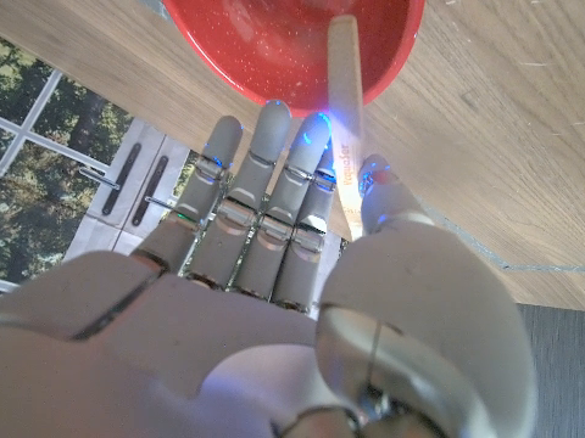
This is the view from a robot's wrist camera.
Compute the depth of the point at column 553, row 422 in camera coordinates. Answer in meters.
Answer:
I'd say 1.259 m.
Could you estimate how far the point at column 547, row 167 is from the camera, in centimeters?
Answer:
Its depth is about 25.9 cm.
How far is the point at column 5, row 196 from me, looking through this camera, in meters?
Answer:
Around 0.389 m.
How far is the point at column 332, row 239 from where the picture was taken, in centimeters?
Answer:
The depth is 63.1 cm.
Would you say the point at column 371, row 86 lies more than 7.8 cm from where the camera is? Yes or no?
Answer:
Yes
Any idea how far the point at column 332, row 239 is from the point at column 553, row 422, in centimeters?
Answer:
Roughly 154.1 cm.
